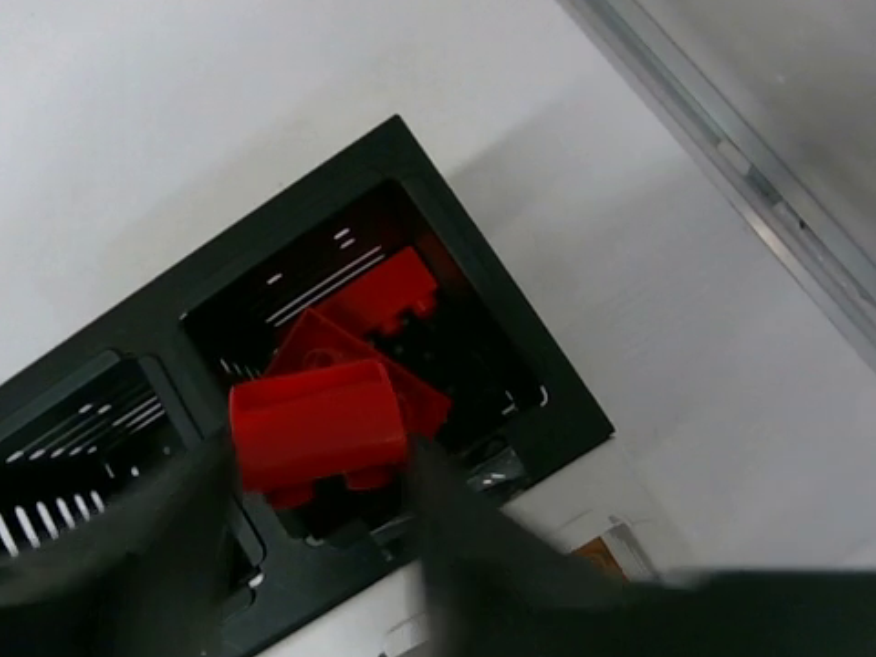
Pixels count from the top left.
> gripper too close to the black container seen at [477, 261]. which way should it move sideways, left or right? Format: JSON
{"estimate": "left"}
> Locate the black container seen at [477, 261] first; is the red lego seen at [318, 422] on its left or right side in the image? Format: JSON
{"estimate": "left"}
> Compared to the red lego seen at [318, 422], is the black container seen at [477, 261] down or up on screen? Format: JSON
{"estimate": "up"}
